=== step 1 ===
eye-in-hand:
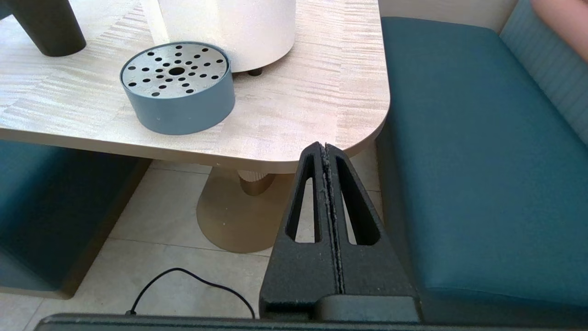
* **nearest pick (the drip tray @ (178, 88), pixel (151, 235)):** The drip tray @ (178, 88)
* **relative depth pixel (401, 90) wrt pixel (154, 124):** 24 inches
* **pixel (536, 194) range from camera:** 26 inches
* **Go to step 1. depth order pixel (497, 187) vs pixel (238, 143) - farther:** Pixel (497, 187)
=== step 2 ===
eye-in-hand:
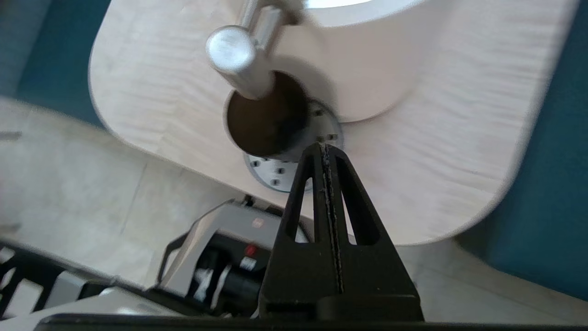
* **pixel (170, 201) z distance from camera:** 49 inches
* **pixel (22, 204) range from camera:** 54 inches
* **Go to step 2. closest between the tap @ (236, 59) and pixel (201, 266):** The tap @ (236, 59)
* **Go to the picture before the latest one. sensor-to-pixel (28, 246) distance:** 27 inches
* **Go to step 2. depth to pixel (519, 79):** 14 inches
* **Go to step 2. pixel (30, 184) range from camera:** 54 inches
